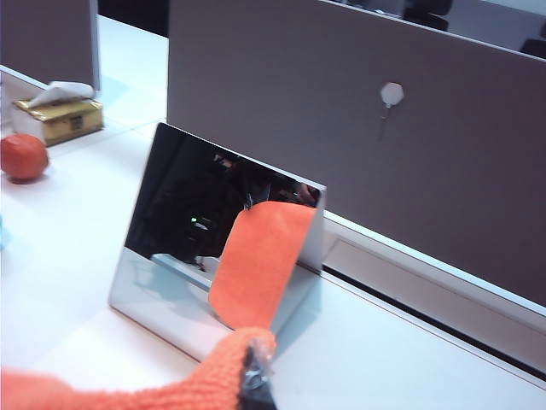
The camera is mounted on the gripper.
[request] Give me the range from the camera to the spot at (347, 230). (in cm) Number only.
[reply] 69.3
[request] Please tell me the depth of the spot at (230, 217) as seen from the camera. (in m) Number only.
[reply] 0.391
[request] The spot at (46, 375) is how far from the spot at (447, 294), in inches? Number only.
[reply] 21.1
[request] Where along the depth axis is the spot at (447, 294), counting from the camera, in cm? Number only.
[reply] 60.1
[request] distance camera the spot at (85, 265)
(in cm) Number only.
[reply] 51.3
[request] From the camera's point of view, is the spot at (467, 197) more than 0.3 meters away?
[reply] Yep.
